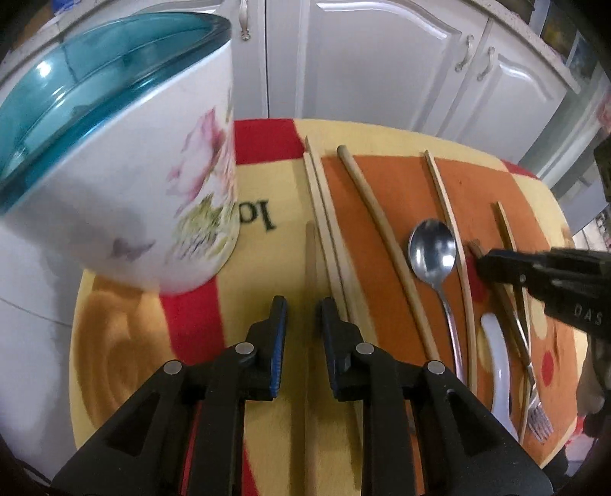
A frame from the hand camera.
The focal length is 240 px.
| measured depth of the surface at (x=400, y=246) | 0.146 meters |
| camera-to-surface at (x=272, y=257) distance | 0.139 meters |
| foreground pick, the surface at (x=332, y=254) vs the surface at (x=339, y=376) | the surface at (x=339, y=376) |
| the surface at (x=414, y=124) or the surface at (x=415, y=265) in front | the surface at (x=415, y=265) |
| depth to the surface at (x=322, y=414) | 0.101 meters |
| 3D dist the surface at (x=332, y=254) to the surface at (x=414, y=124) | 0.542 meters |
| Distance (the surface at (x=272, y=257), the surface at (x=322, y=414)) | 0.095 meters |
